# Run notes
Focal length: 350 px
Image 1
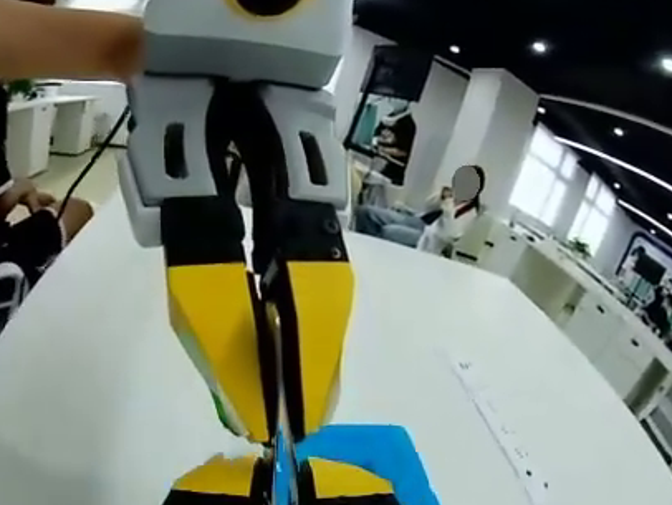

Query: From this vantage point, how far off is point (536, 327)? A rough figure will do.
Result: Approximately 80 centimeters.
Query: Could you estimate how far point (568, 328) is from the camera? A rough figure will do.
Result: Around 216 centimeters.
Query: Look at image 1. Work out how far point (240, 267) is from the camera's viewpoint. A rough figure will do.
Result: Around 9 centimeters.
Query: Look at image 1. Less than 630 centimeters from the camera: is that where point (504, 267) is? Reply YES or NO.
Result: YES.
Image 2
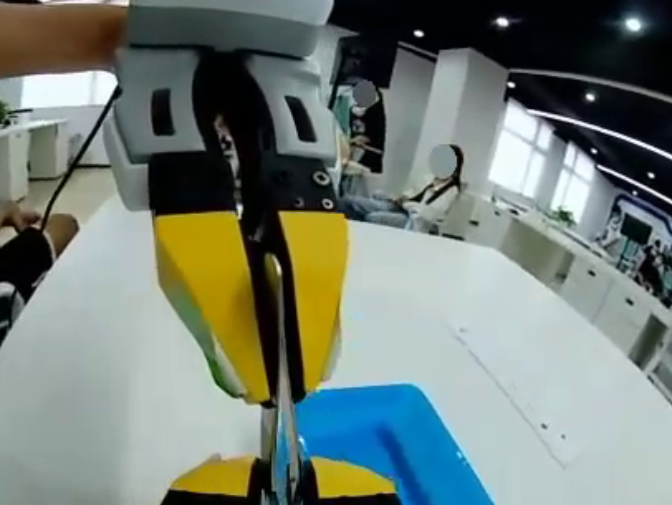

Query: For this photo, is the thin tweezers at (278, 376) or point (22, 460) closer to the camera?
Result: The thin tweezers at (278, 376) sits closer.
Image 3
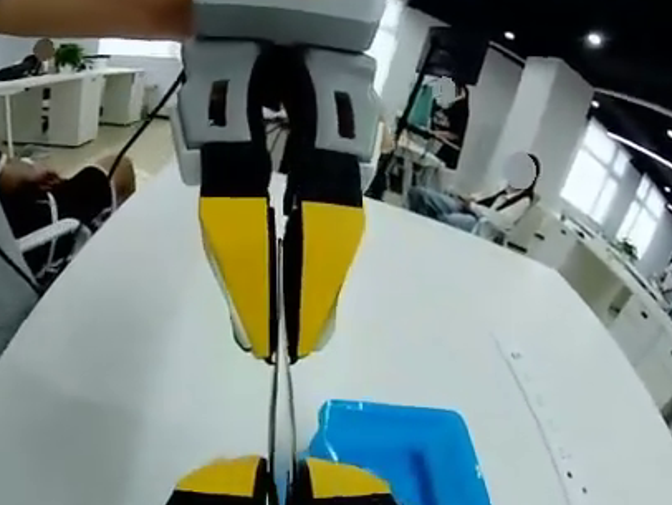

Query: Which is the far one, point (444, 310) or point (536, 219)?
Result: Point (536, 219) is the more distant one.
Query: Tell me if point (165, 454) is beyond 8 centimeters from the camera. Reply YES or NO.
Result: YES.
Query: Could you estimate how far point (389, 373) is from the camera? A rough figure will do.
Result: About 34 centimeters.
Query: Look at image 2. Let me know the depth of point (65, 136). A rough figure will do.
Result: I'd estimate 309 centimeters.
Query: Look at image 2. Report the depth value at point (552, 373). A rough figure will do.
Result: It's 47 centimeters away.
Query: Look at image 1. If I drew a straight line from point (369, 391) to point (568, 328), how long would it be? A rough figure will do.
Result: It comes to 250 centimeters.
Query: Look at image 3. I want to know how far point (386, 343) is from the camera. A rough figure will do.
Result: Maybe 38 centimeters.
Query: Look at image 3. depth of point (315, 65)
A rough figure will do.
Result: Point (315, 65) sits about 13 centimeters away.
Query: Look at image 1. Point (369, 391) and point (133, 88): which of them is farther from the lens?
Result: Point (369, 391) is the farther one.
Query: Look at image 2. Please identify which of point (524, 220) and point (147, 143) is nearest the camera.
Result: Looks like point (147, 143).
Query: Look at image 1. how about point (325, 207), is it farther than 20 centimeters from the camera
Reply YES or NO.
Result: NO.
